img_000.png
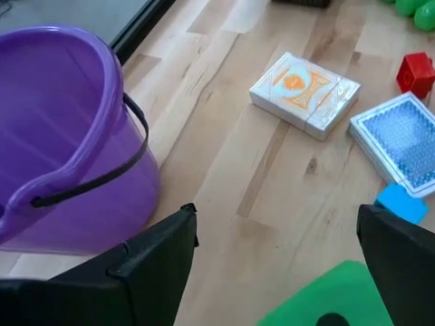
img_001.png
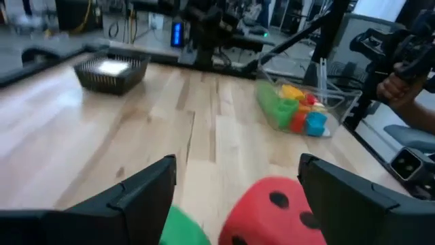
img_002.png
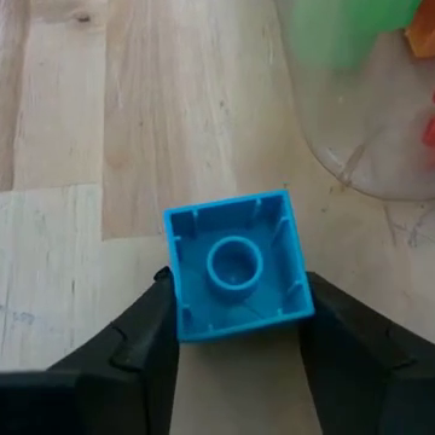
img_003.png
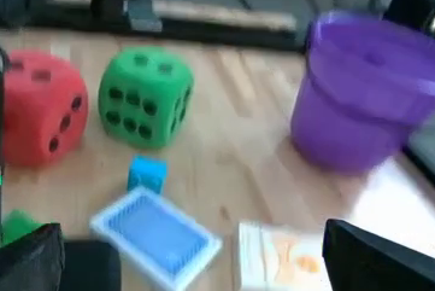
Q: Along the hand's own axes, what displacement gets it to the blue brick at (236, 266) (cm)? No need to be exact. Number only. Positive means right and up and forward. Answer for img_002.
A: 0, 1, -1
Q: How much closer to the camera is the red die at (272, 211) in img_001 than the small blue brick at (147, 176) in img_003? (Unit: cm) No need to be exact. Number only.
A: 17
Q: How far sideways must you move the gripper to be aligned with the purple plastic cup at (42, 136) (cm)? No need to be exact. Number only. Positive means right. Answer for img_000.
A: -20
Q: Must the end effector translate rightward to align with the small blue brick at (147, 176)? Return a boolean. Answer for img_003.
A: False
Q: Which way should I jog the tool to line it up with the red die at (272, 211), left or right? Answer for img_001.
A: right
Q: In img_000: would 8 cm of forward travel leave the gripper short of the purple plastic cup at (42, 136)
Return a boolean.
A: True
